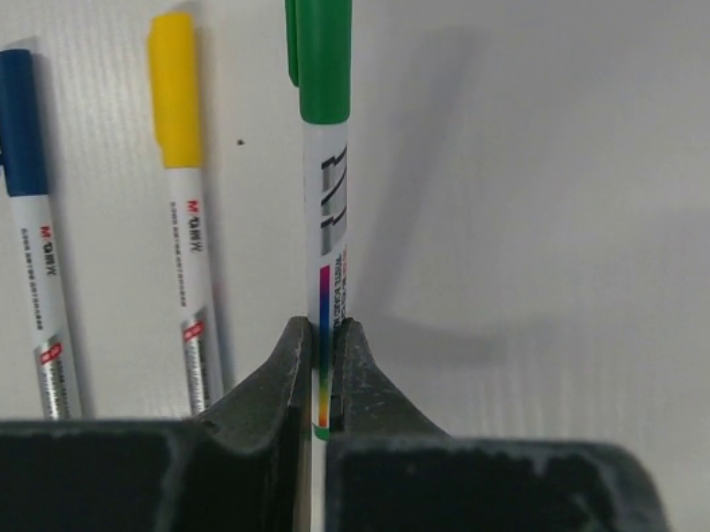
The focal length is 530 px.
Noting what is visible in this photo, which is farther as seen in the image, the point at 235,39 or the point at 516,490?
the point at 235,39

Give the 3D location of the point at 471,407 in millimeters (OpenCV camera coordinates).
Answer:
(37, 45, 168)

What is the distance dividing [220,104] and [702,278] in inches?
6.08

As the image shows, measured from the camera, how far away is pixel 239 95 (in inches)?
6.11

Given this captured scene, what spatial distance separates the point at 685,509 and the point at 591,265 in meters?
0.09

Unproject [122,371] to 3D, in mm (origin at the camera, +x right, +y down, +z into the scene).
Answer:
(-75, 34, 169)

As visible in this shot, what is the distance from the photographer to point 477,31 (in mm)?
151

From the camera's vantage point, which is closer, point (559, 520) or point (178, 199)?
point (559, 520)

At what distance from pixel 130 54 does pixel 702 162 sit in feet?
0.56

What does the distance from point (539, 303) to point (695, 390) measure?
2.29 inches

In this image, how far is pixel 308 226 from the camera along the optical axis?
12.4 cm

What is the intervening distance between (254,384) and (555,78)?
121 millimetres

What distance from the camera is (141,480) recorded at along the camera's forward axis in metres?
0.03

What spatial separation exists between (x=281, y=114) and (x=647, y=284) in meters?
0.12

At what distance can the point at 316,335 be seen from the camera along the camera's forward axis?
5.18 inches

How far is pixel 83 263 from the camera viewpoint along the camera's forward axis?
0.16 m

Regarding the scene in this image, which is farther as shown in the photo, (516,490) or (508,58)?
(508,58)

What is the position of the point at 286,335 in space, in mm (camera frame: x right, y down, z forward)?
(-16, 17, 126)

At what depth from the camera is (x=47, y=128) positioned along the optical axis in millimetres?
158

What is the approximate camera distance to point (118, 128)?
15.7 centimetres

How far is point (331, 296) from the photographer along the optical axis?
5.16 inches
